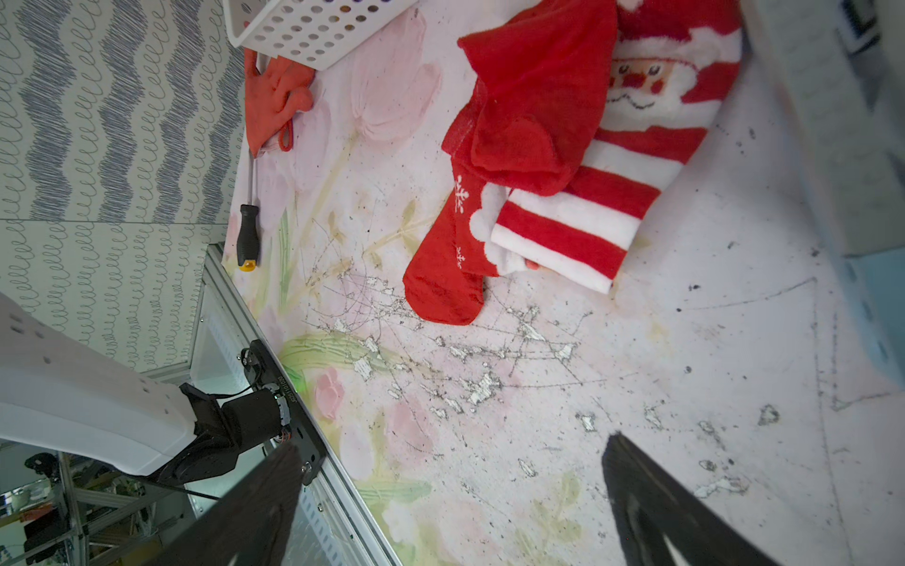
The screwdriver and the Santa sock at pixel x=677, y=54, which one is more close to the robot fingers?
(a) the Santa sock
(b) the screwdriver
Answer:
a
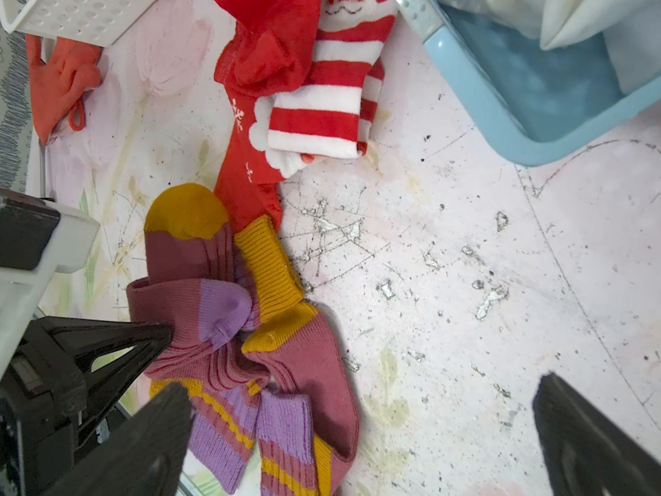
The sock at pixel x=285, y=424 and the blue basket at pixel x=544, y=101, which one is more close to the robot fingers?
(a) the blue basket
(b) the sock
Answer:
a
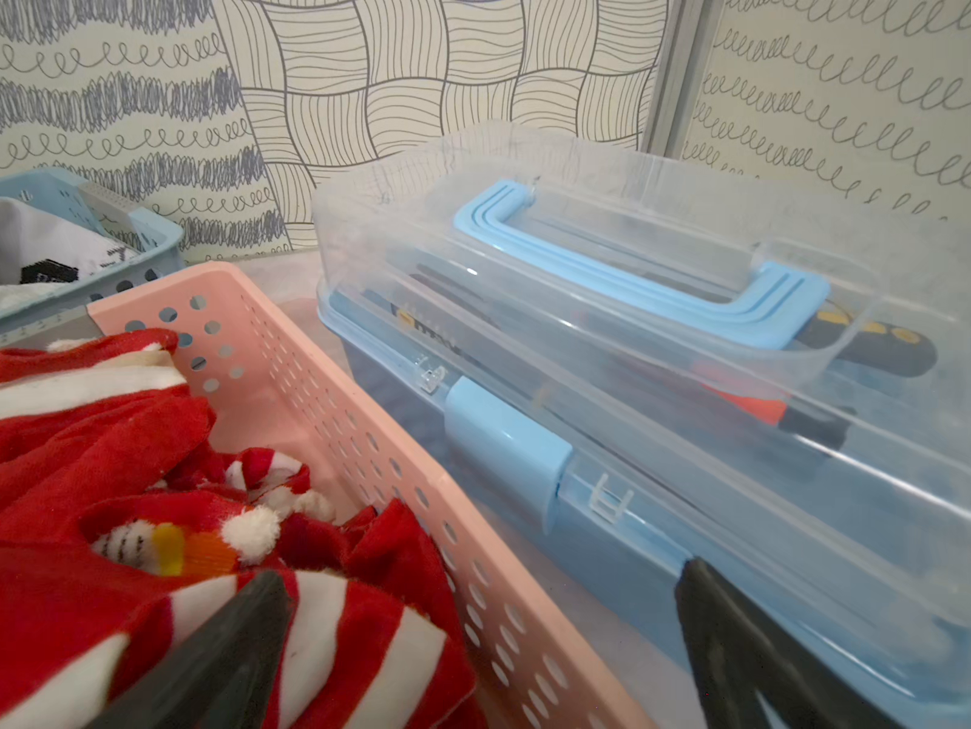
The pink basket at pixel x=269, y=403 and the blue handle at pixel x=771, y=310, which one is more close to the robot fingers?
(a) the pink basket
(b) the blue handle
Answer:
b
